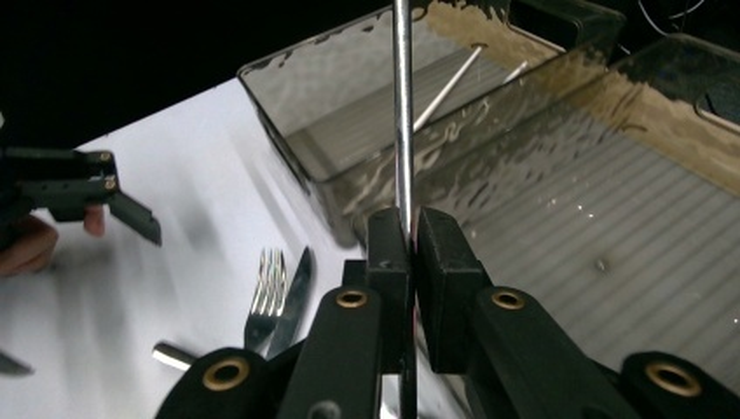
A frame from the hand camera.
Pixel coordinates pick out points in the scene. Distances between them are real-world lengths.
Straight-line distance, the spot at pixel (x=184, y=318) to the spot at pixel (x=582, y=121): 309 millimeters.
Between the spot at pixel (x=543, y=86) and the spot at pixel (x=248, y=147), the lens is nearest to the spot at pixel (x=543, y=86).
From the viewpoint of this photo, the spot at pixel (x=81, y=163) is 248 millimeters away.
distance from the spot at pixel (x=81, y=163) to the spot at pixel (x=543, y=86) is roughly 320 millimeters
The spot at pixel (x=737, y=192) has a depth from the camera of 254 millimeters.
